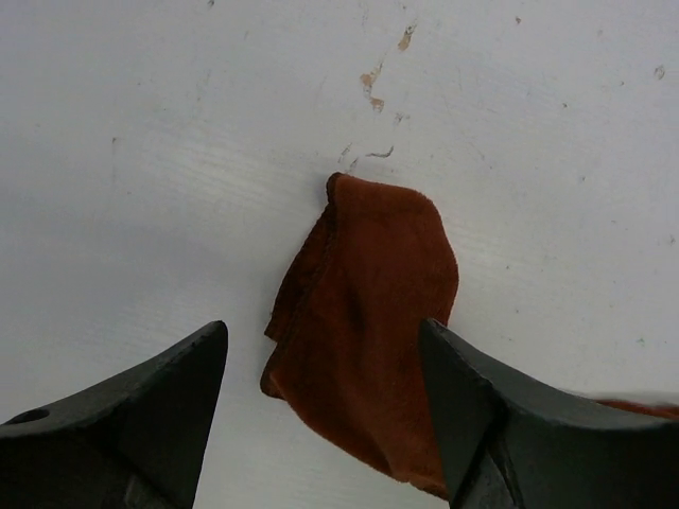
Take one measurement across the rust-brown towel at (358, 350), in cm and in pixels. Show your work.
Real size ≈ 14.2 cm
Edges: (352, 454), (368, 183)
Size in pixels = sqrt((368 - 352)^2 + (454 - 183)^2) = 271 px
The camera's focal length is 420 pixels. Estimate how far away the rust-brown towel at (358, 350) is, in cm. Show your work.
Depth = focal length * real size / size in pixels = 420 * 14.2 / 271 = 22.0 cm
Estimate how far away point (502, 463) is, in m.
0.076
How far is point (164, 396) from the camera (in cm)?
9.4
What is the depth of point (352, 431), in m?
0.219
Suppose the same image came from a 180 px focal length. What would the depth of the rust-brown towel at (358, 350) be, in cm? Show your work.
Depth = focal length * real size / size in pixels = 180 * 14.2 / 271 = 9.4 cm
